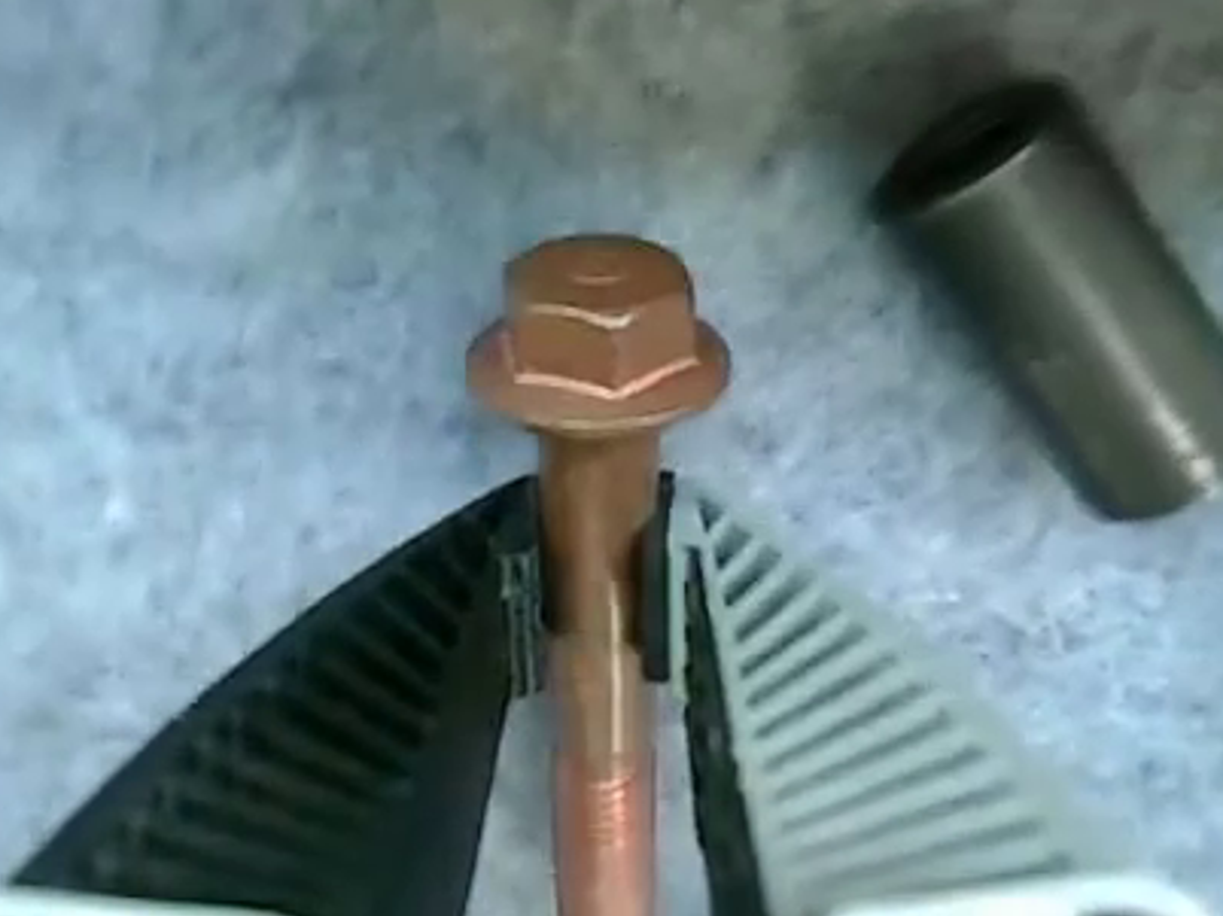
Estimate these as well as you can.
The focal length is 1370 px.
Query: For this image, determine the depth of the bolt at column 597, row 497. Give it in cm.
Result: The depth is 11.0 centimeters.
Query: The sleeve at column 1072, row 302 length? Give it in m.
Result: close to 0.036 meters
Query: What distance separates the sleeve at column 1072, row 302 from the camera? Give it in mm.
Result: It's about 103 millimeters away.
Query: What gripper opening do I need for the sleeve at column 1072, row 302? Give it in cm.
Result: 1.6 centimeters or so.
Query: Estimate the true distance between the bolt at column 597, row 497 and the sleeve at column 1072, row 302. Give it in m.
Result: Estimated: 0.040 meters.
